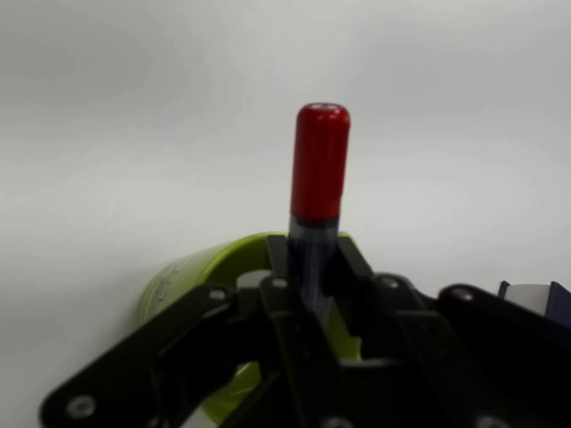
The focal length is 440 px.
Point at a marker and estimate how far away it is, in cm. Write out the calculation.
Location: (322, 135)
Edges: (290, 210), (338, 216)
Apparent size = √((338 - 290)² + (216 - 210)²) = 48 px
Actual size ≈ 1.6 cm
Depth = focal length × actual size / apparent size = 440 × 1.6 / 48 = 14.7 cm
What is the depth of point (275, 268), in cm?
14.1
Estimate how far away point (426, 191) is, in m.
0.353
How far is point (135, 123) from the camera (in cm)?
26.8
